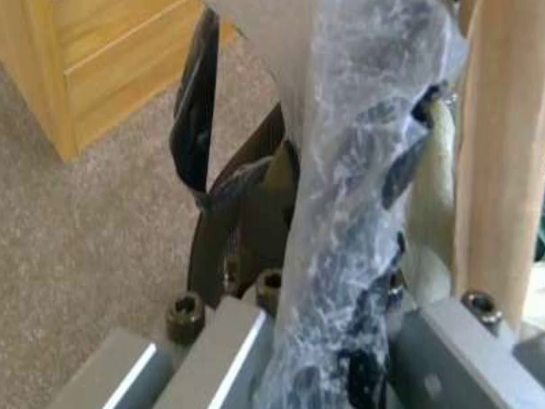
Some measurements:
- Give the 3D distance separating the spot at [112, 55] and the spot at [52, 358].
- I'd say 19.3 centimetres.
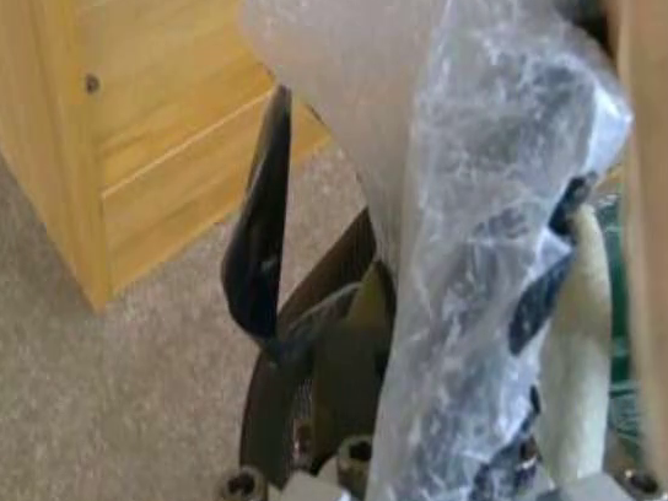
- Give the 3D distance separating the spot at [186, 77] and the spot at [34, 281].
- I'd say 15.4 centimetres.
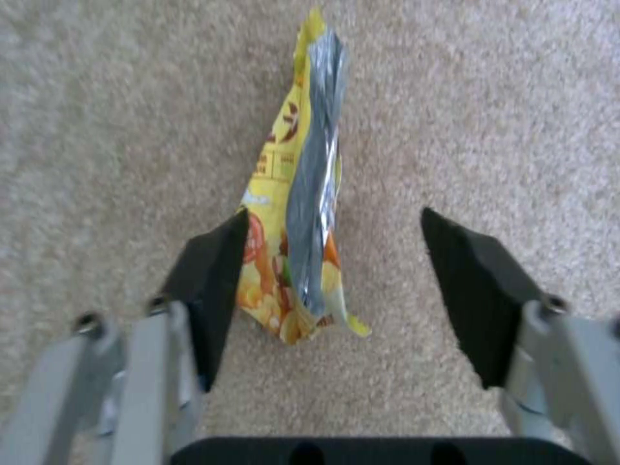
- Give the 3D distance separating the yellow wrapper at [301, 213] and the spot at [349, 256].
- I'd say 4.4 centimetres.
